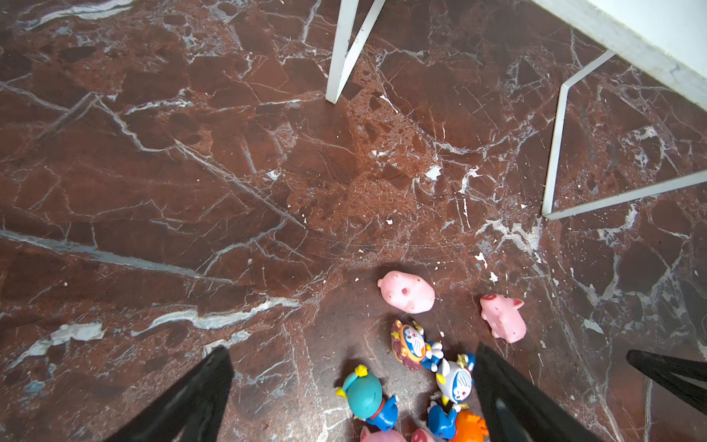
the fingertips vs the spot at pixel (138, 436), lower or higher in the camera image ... higher
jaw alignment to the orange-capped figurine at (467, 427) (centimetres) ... 10 right and 15 down
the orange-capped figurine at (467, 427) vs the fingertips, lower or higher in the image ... lower
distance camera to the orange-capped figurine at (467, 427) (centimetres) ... 20
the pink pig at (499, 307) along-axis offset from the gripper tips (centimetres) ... 11
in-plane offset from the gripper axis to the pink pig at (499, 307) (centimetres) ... 14 right and 9 down
